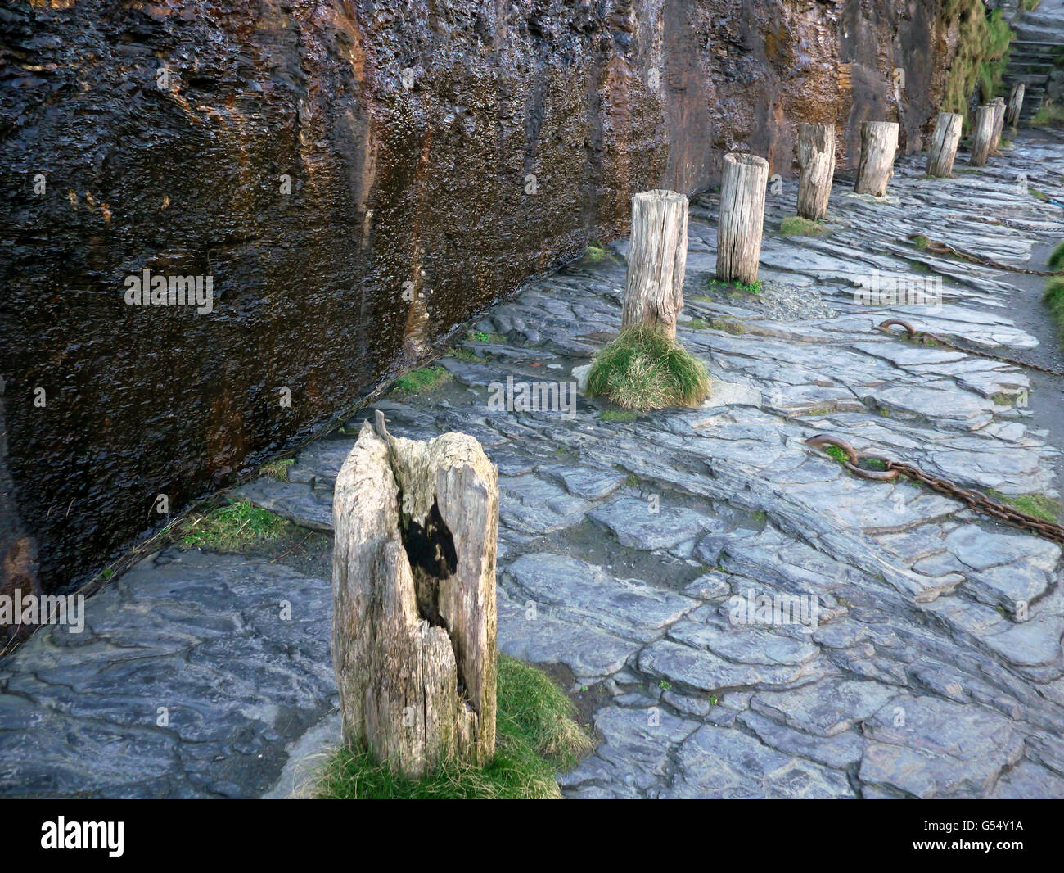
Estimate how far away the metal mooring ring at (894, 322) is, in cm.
778.1
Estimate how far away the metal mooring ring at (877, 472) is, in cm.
548.0
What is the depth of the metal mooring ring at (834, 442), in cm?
583.6
